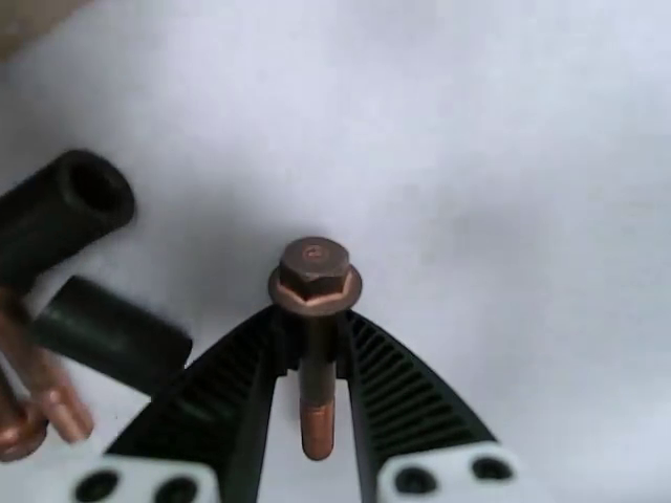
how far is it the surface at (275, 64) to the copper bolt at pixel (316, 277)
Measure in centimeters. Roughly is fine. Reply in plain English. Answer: My estimate is 5 centimetres.
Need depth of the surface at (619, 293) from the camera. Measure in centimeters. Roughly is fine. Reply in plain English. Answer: It's 13 centimetres away.
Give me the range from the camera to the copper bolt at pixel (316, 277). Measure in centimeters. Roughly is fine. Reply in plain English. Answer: I'd say 11 centimetres.
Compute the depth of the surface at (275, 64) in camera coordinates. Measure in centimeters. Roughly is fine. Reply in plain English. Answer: Roughly 10 centimetres from the viewpoint.
